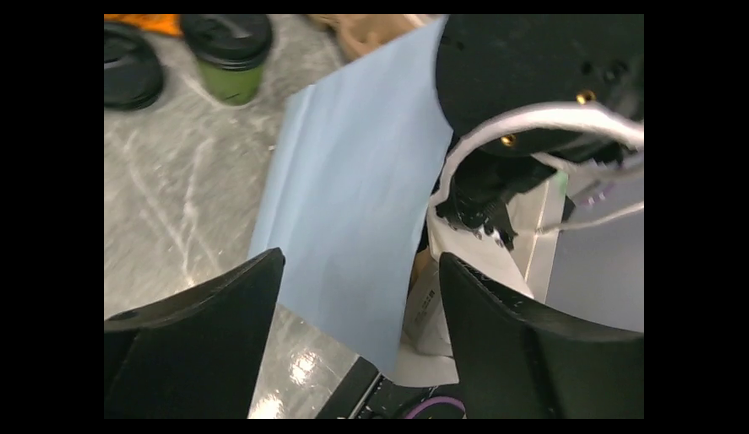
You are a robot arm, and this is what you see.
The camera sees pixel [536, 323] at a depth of 7.2 centimetres.
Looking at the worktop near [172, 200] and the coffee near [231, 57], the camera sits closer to the coffee.
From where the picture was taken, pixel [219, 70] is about 31.7 centimetres away.
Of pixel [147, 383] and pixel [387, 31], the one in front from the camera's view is pixel [147, 383].
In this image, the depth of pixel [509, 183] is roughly 17.5 centimetres.
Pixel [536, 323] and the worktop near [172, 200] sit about 39.6 centimetres from each other.
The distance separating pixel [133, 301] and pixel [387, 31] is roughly 46.3 centimetres.
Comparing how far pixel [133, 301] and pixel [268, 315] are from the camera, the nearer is pixel [268, 315].
